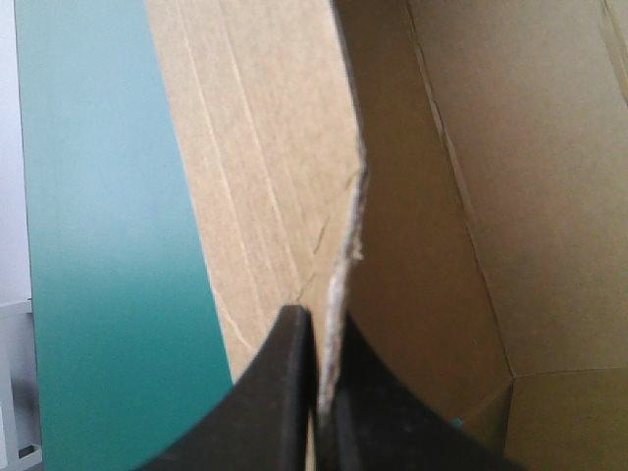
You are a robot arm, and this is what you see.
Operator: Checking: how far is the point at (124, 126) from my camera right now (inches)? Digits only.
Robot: 15.7
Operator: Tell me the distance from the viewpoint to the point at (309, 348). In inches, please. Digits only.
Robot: 3.9
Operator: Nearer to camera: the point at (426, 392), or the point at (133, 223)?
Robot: point at (426, 392)
